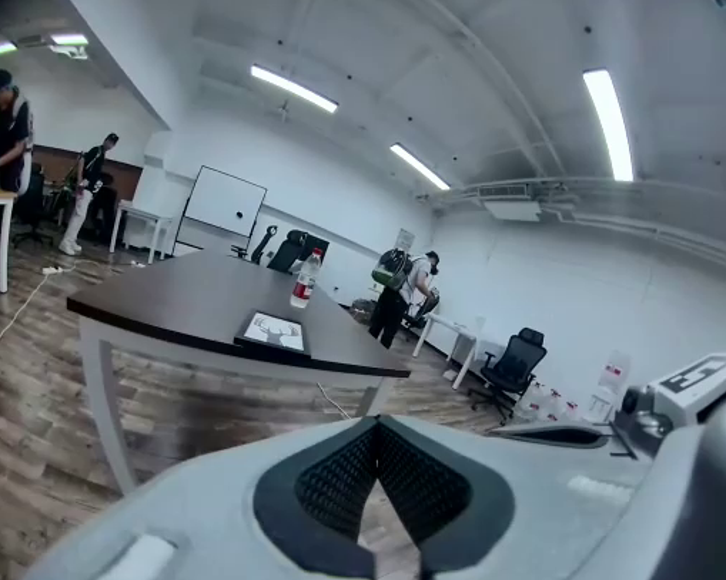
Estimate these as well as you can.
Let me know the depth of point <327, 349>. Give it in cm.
51.3 centimetres
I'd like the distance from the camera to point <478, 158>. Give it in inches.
118.5 inches
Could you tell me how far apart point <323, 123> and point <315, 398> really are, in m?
4.281 metres
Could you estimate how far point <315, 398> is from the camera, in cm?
143.6 centimetres
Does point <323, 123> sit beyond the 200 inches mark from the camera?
No
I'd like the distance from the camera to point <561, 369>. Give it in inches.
84.5 inches
